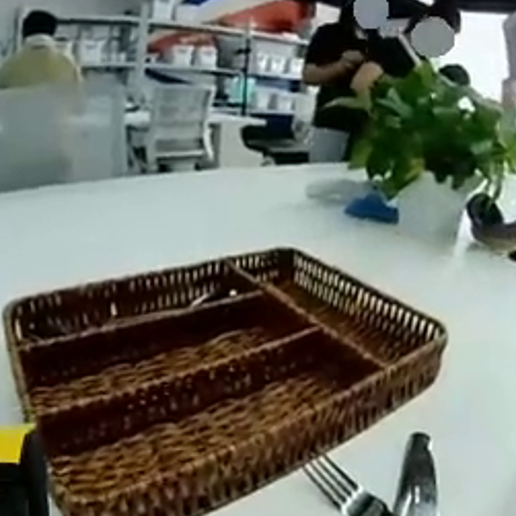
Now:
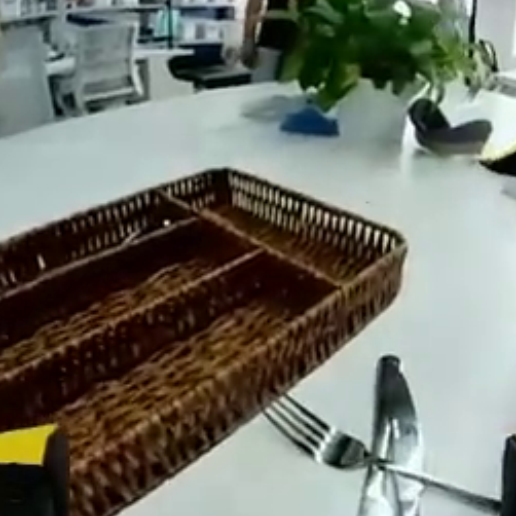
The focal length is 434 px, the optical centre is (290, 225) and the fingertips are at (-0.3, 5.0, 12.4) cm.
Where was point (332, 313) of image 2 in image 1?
[374, 390]
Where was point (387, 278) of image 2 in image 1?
[427, 364]
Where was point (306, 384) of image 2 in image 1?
[343, 449]
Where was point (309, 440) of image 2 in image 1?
[338, 495]
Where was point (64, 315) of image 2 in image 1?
[132, 360]
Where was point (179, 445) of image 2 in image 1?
[225, 484]
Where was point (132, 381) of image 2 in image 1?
[188, 426]
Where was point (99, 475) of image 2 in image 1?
[154, 498]
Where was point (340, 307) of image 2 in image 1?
[381, 385]
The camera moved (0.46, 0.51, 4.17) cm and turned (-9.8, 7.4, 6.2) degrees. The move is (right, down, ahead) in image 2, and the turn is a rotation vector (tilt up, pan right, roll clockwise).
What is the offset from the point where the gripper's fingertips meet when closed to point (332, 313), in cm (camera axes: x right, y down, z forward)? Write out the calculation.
Match in image 1: (374, 390)
Lens distortion: too large to triangulate
Depth by eye ≈ 28.3 cm
Right of the camera = (x − centre x) × depth ÷ focal length = (332 − 290) × 28.3 ÷ 434 = 2.7 cm
Down from the camera = (y − centre y) × depth ÷ focal length = (313 − 225) × 28.3 ÷ 434 = 5.7 cm
From the fingertips = (right, down, depth) − fingertips = (2.7, 5.7, 28.3) − (-0.3, 5.0, 12.4) = (3.0, 0.7, 15.9) cm
Between the fingers? no
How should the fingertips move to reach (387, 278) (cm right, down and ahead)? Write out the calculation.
Match in image 1: (427, 364)
Lens distortion: too large to triangulate
Depth by eye ≈ 34.0 cm
Right of the camera = (x − centre x) × depth ÷ focal length = (387 − 290) × 34.0 ÷ 434 = 7.6 cm
Down from the camera = (y − centre y) × depth ÷ focal length = (278 − 225) × 34.0 ÷ 434 = 4.2 cm
From the fingertips = (right, down, depth) − fingertips = (7.6, 4.2, 34.0) − (-0.3, 5.0, 12.4) = (7.9, -0.8, 21.6) cm
Between the fingers? no
